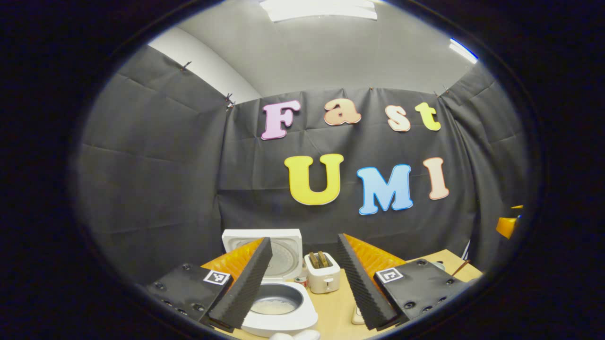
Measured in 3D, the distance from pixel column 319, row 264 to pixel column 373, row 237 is 42.0 cm.
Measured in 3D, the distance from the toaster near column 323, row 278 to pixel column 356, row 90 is 140.2 cm.
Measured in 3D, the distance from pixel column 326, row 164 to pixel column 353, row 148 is 21.6 cm.
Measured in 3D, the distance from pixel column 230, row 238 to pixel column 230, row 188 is 68.2 cm.
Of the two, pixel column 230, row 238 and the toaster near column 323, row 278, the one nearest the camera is pixel column 230, row 238.
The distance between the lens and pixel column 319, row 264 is 56.1 cm.
